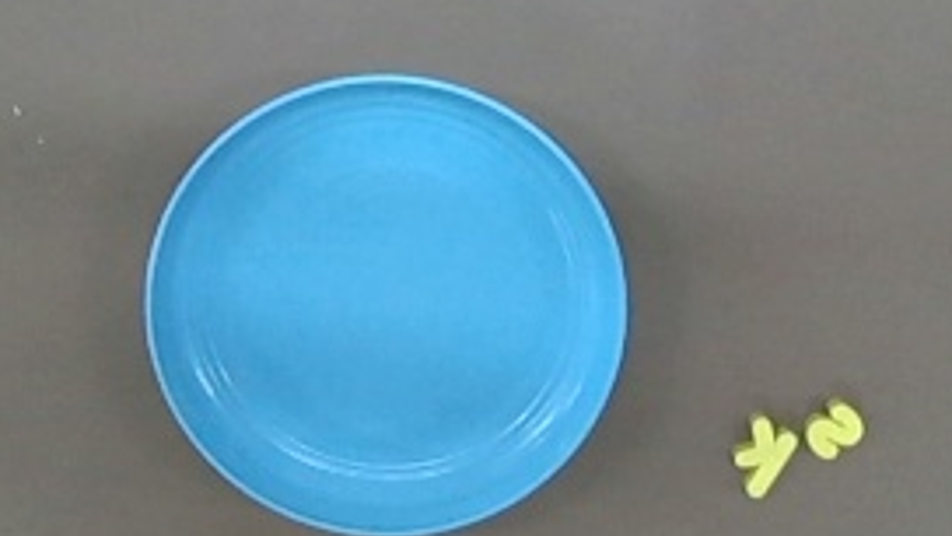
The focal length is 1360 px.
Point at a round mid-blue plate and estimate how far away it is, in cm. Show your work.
Position in the image: (383, 278)
Edge pixels: (148, 308), (624, 308)
Size in pixels = 624 − 148 = 476 px
Real size ≈ 19.6 cm
Depth = focal length × real size ÷ size in pixels = 1360 × 19.6 ÷ 476 = 56.0 cm
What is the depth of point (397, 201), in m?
0.569
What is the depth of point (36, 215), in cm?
57.4
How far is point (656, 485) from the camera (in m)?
0.599
